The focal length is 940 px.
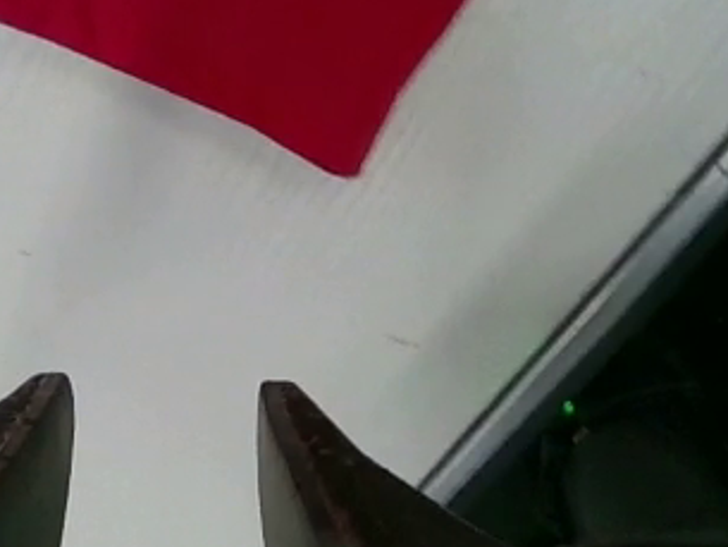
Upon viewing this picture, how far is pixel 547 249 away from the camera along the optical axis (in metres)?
0.262

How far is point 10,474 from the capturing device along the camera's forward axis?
100 millimetres

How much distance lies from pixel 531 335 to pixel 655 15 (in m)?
0.091

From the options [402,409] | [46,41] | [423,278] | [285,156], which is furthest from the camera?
[402,409]

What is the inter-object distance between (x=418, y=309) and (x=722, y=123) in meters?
0.088

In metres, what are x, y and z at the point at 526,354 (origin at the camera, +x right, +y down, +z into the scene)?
(0.045, 0.023, 0.279)

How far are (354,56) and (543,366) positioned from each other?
0.111m

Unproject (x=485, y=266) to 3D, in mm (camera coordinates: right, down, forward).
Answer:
(32, -2, 262)

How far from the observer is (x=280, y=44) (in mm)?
219

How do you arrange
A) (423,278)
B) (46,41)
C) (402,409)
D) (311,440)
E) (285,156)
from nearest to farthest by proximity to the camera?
(311,440), (46,41), (285,156), (423,278), (402,409)

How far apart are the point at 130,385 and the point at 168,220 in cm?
5.7

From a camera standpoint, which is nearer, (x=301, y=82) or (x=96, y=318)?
(x=301, y=82)

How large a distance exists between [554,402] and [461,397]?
1.03 inches

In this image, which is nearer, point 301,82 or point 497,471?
point 301,82

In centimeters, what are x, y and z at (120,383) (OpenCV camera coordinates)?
(-7.2, 3.3, 27.1)

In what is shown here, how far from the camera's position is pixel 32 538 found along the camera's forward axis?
0.113 meters

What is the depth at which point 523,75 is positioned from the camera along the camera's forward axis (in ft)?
0.774

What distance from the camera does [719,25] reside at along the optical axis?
23.5 cm

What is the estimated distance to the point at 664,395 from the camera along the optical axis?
0.899ft

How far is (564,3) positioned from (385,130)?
0.050 meters

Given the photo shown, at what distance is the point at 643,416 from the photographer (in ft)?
0.878

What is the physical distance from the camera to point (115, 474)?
0.288 m

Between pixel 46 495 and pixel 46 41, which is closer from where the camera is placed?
pixel 46 495
